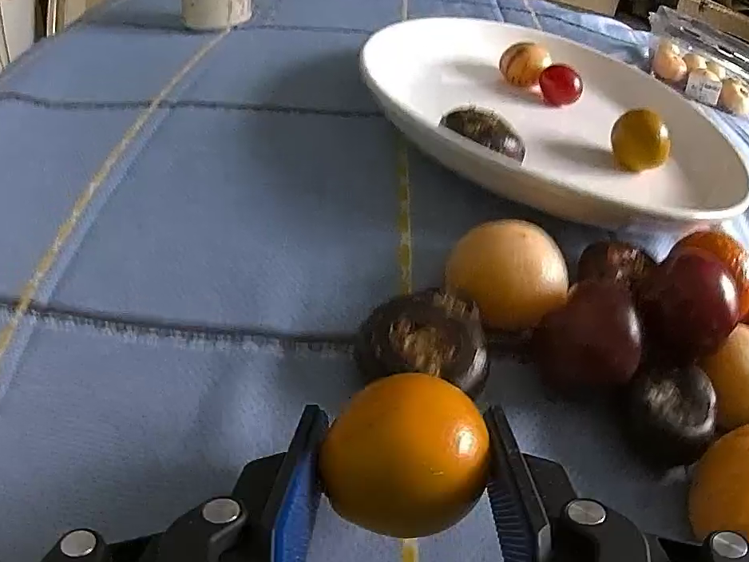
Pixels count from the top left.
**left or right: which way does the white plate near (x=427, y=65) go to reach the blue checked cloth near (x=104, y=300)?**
Left

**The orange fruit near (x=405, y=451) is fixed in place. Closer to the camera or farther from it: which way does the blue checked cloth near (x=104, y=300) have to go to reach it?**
Closer

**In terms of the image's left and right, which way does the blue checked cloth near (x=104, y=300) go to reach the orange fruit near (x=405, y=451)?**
Right

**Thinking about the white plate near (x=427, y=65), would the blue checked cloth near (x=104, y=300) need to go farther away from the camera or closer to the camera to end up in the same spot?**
Farther

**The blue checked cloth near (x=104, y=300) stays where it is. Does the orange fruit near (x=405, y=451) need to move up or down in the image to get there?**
Up

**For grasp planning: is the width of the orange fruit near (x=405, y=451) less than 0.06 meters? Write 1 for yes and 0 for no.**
1

